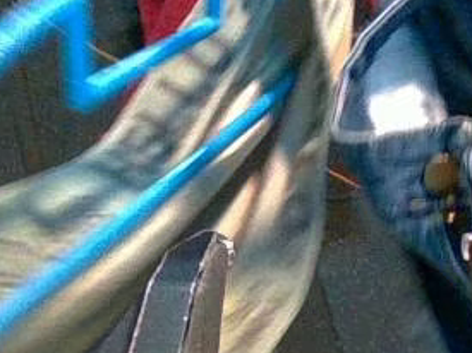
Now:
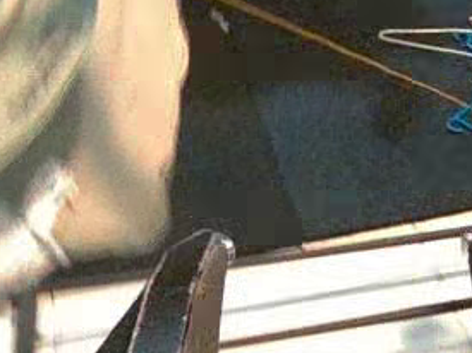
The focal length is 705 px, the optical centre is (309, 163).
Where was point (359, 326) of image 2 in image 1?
out of view
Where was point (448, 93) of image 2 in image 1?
out of view
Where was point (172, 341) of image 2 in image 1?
on the gripper
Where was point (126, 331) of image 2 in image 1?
on the gripper
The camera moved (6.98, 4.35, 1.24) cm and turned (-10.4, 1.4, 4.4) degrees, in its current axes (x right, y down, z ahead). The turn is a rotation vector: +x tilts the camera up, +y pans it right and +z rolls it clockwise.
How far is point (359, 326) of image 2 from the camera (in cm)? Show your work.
In image 1: out of view, so can't triangulate
Depth by eye: about 93.5 cm
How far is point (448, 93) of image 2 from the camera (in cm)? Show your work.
In image 1: out of view, so can't triangulate
Depth by eye: about 125.3 cm
